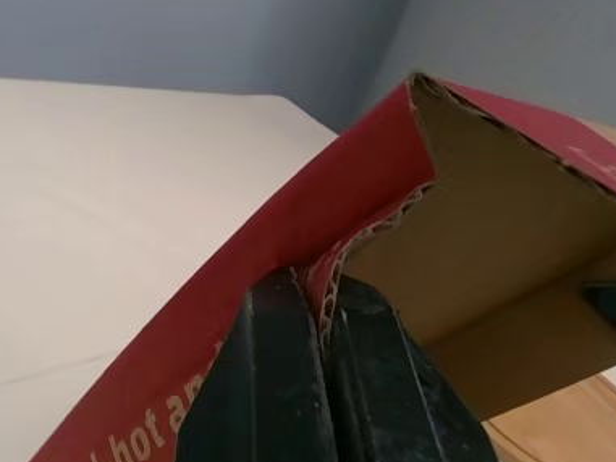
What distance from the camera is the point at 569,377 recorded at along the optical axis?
0.224 m

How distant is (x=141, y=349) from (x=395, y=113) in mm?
66

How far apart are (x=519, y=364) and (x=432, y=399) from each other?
172 millimetres

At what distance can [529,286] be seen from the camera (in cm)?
21.8

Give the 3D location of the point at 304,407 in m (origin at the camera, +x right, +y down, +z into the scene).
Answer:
(0.000, 0.018, 0.064)

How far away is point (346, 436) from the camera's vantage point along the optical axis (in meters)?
0.064

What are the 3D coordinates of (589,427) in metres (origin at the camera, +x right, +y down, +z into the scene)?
(0.197, 0.139, 0.467)

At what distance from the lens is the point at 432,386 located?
7.0 cm

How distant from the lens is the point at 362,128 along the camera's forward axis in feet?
0.290

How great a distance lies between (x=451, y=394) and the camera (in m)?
0.070

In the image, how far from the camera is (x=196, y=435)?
6.4cm

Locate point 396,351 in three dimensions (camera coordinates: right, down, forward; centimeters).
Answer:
(1.0, 1.3, 7.2)

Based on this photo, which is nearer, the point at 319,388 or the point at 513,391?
the point at 319,388

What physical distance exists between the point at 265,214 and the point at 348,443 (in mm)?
44

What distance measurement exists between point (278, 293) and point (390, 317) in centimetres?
1.4

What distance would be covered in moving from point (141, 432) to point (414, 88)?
7.9 cm

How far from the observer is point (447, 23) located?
0.881m

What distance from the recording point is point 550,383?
22.6 centimetres
